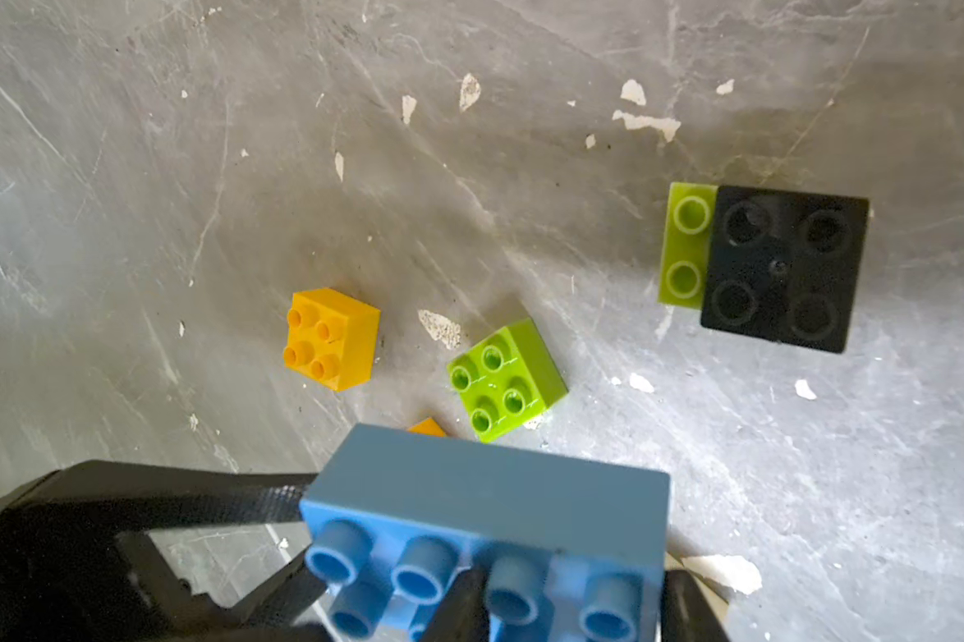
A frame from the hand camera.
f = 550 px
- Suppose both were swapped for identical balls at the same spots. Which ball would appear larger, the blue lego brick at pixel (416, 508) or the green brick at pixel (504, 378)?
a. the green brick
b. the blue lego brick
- b. the blue lego brick
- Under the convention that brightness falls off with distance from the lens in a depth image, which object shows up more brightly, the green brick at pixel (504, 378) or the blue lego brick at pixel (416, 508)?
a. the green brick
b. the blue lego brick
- b. the blue lego brick
